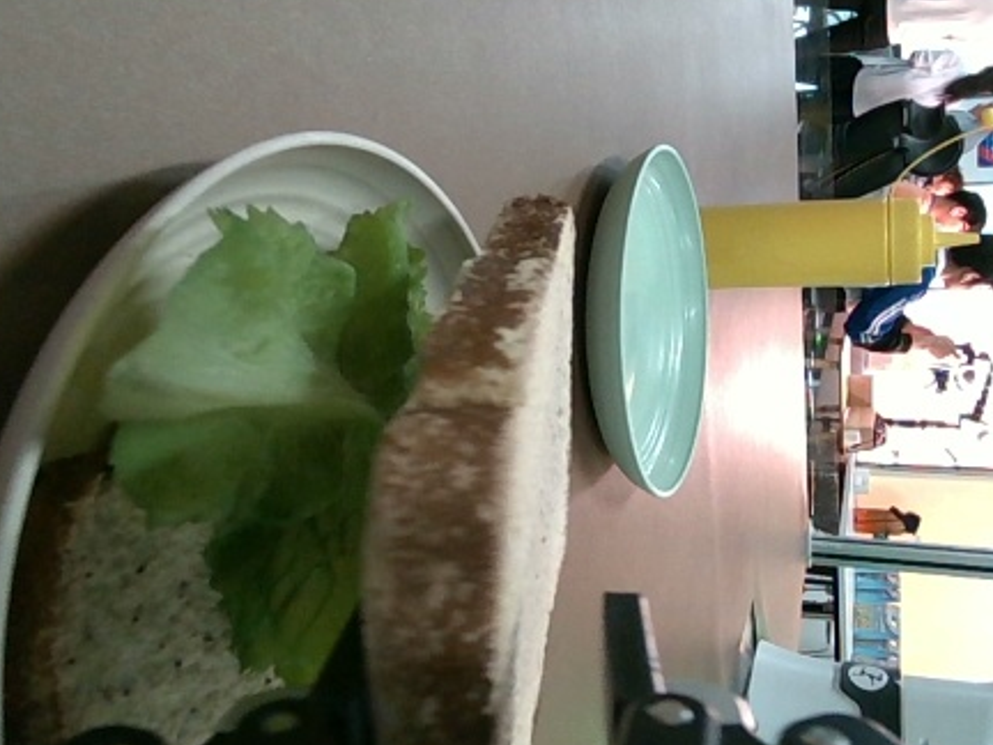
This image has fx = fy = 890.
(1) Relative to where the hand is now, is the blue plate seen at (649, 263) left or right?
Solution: Right.
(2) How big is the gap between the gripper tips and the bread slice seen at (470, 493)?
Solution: 7.2 cm.
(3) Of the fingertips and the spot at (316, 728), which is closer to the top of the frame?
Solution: The fingertips.
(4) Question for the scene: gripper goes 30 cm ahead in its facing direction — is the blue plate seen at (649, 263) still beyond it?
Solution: Yep.
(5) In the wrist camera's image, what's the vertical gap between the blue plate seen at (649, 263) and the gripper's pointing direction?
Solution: Up: 5.4 cm.
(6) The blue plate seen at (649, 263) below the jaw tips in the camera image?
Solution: Nope.
